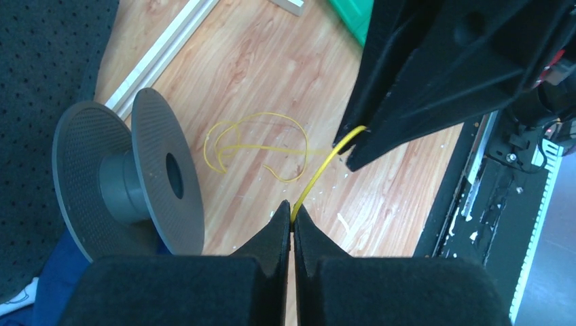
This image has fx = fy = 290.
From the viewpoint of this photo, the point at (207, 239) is 41.8 centimeters away.
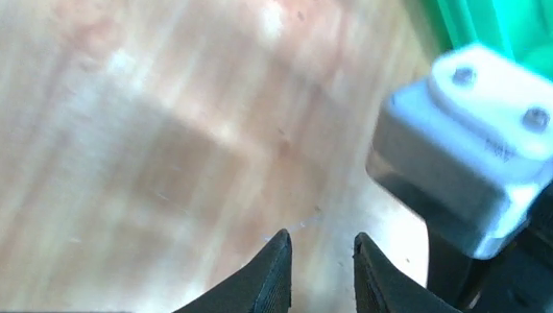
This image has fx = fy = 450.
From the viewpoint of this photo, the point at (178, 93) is 20.8 centimeters away.
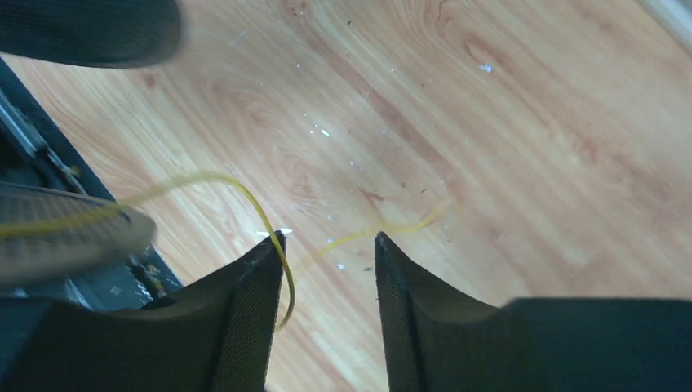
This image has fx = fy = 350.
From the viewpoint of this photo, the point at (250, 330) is 9.5 centimeters away.
